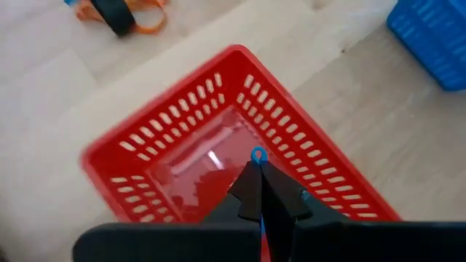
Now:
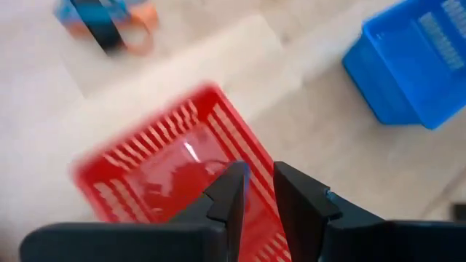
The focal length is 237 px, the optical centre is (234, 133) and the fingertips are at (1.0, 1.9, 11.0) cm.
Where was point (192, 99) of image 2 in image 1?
[218, 68]
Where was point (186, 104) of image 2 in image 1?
[211, 76]
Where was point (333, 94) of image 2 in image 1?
[381, 62]
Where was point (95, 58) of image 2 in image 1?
[107, 43]
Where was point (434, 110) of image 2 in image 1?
out of view
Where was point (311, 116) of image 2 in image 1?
[357, 87]
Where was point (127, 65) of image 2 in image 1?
[142, 48]
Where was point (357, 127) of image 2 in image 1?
[414, 97]
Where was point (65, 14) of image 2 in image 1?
out of view
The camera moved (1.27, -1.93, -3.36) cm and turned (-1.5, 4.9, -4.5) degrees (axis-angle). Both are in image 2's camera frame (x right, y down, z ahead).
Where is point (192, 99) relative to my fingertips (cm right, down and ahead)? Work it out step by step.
Same point in image 1: (218, 68)
Lens distortion: small
Without the rotation = (218, 68) rotated by (1.5, -4.9, 4.5) degrees = (203, 59)
Shift in y = 59 - 99 = -40 px
Pixels from centre = 59 - 133 = -74 px
Depth = (focal length * move down - pixels from centre * move ahead) / shift = (237 * (-1.93) - (-74) * (-3.36)) / (-40) = (-457.41 - 248.64) / (-40) = -706.05 / (-40) = 17.7 cm
Right of the camera = (x - centre x) * depth / focal length = (192 - 234) * 17.7 / 237 = -3.1 cm
Down from the camera = (y - centre y) * depth / focal length = (99 - 133) * 17.7 / 237 = -2.5 cm
From the fingertips = (right, down, depth) - fingertips = (-3.1, -2.5, 17.7) - (1.0, 1.9, 11.0) = (-4.1, -4.4, 6.7) cm
Would the fingertips close on that exact spot? no
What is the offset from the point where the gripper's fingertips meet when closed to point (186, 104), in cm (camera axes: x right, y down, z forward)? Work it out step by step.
Same point in image 1: (211, 76)
Lens distortion: small
Without the rotation = (211, 76) rotated by (1.5, -4.9, 4.5) degrees = (195, 66)
Shift in y = 66 - 104 = -38 px
Pixels from centre = 66 - 133 = -67 px
Depth = (focal length * move down - pixels from centre * move ahead) / shift = (237 * (-1.93) - (-67) * (-3.36)) / (-38) = (-457.41 - 225.12) / (-38) = -682.53 / (-38) = 18.0 cm
Right of the camera = (x - centre x) * depth / focal length = (186 - 234) * 18.0 / 237 = -3.6 cm
Down from the camera = (y - centre y) * depth / focal length = (104 - 133) * 18.0 / 237 = -2.2 cm
From the fingertips = (right, down, depth) - fingertips = (-3.6, -2.2, 18.0) - (1.0, 1.9, 11.0) = (-4.6, -4.1, 7.0) cm
Would the fingertips close on that exact spot? no
